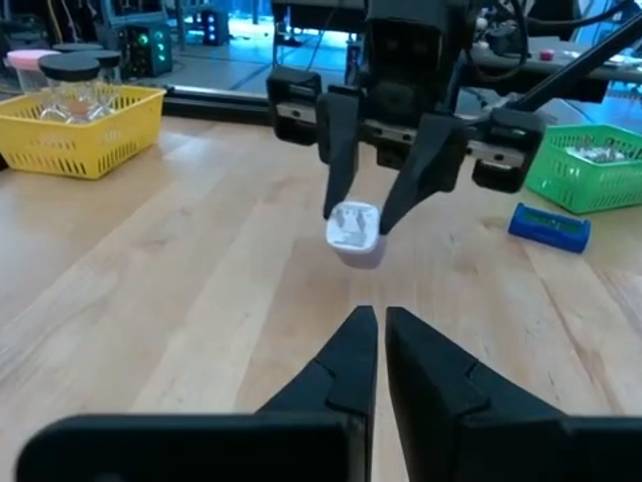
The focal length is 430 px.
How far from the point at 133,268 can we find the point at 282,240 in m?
0.109

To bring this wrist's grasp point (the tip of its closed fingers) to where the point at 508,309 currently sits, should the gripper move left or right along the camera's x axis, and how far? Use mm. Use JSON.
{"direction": "right", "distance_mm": 111}

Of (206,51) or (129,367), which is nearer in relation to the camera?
(129,367)

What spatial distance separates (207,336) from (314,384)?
19.6cm

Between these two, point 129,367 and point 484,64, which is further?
point 484,64

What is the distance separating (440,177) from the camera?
0.276 metres

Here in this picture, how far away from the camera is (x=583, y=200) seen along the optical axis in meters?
0.402

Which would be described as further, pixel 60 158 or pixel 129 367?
pixel 60 158

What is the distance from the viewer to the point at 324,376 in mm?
68

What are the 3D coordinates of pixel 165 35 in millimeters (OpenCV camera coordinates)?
(-1529, -2017, 4313)

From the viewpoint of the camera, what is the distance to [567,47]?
3.364 ft

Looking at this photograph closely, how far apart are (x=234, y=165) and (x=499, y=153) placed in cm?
28.6

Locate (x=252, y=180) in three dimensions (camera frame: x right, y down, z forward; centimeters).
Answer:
(-6.9, -6.1, 44.1)

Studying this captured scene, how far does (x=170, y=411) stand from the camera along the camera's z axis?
0.673 feet

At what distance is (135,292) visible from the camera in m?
0.280

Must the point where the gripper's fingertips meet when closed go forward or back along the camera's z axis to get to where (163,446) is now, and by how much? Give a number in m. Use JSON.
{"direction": "back", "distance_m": 0.073}

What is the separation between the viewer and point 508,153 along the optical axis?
0.269 m

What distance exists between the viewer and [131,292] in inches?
11.01

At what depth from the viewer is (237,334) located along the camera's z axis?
0.826 ft

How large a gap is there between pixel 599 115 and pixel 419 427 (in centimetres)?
84.3

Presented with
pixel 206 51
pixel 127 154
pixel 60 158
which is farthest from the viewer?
pixel 206 51

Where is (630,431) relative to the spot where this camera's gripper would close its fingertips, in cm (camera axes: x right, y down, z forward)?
(1.1, -0.5, -7.5)

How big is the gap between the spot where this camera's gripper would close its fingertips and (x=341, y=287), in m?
0.187

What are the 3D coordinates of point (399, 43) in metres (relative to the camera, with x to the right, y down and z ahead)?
(0.047, -0.119, 0.260)

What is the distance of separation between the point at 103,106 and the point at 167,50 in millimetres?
4495

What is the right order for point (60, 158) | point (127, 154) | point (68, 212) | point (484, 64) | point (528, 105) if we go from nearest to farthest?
point (68, 212)
point (60, 158)
point (127, 154)
point (528, 105)
point (484, 64)

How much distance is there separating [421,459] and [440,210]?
13.74 inches
